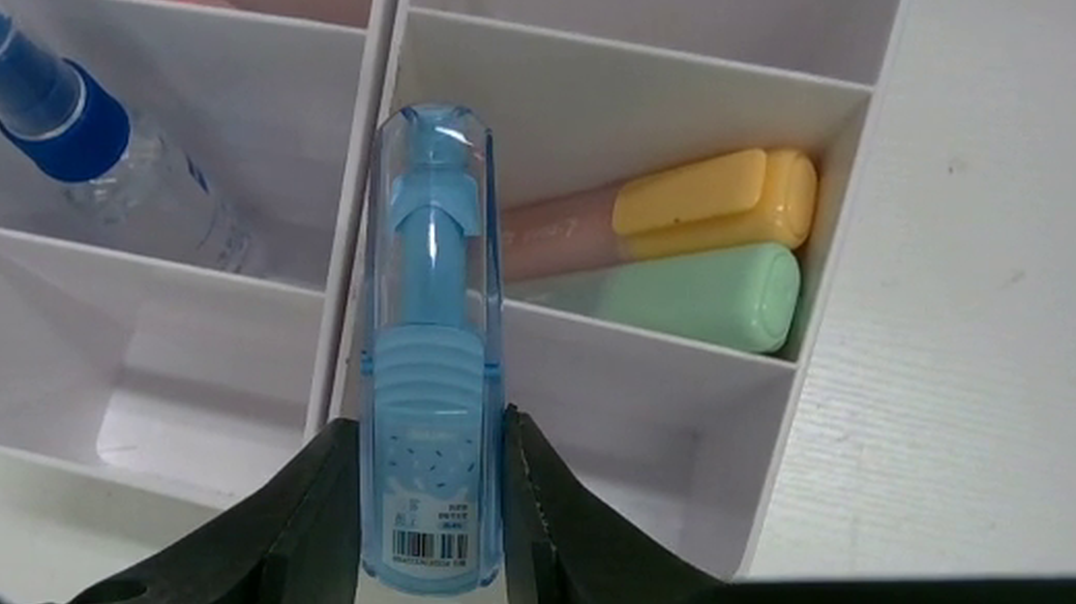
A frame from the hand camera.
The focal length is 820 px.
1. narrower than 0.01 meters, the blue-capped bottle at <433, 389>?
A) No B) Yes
A)
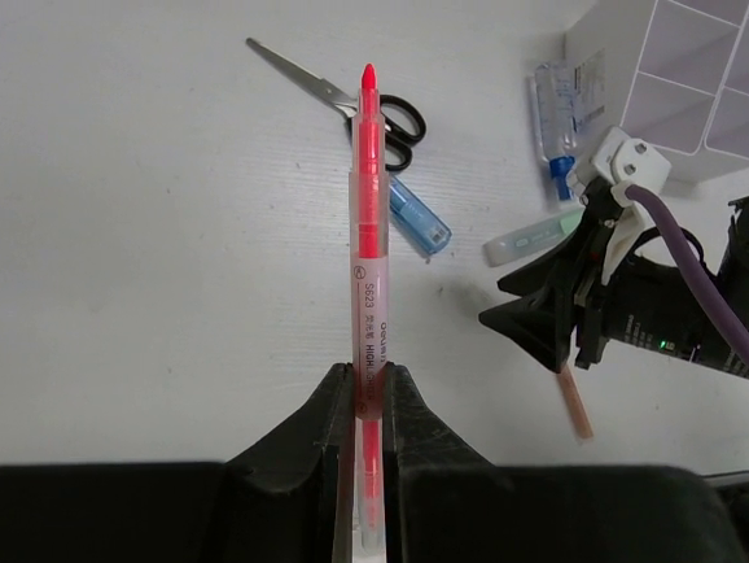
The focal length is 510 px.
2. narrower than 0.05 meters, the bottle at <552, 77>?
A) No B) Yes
B)
